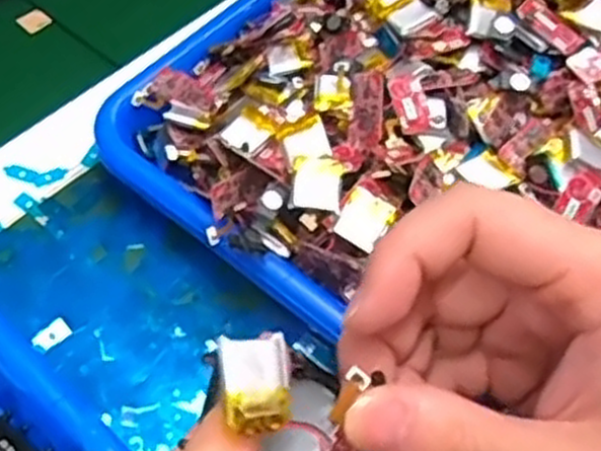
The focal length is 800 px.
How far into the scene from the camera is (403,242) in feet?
0.66

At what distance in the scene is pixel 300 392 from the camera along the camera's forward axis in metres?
0.23

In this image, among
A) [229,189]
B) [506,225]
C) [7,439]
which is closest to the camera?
[506,225]

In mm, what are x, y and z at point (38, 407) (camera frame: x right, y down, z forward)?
(-98, 68, 296)

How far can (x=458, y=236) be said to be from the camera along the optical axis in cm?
20.2

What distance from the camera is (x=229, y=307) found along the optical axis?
350 mm

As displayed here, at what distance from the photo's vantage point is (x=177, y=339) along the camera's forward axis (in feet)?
1.11

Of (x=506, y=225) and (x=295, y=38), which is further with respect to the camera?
(x=295, y=38)

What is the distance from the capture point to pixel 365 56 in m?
0.36

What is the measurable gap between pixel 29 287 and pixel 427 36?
20.5 centimetres

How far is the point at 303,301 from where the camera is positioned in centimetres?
32.3

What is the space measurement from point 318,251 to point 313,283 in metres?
0.01

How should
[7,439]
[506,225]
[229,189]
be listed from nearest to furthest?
[506,225], [7,439], [229,189]

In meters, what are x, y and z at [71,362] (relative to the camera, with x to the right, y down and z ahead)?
(-0.094, 0.056, 0.327)

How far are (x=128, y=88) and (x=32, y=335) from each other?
122 mm

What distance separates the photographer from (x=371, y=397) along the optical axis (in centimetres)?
20.5

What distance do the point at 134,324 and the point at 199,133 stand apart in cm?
8.9

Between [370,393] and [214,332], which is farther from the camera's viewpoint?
[214,332]

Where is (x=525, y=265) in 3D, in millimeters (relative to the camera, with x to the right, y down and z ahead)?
(55, 9, 205)

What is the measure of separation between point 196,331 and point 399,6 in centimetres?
17.2

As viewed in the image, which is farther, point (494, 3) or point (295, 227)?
point (494, 3)

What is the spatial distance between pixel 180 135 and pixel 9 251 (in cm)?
9.4

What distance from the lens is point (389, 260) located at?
0.20 metres
